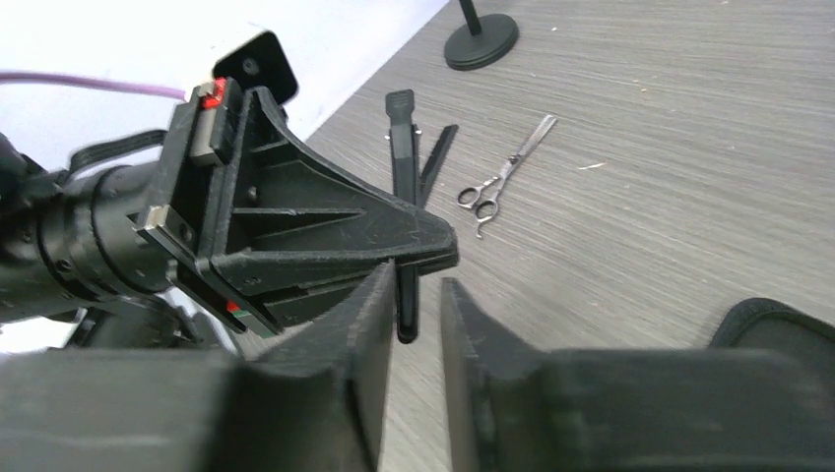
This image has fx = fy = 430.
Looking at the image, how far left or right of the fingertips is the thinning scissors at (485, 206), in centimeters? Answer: right: 7.0 cm
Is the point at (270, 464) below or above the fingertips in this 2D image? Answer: below
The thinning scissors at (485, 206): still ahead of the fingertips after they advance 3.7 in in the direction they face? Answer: yes
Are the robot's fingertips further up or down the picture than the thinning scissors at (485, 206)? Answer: down
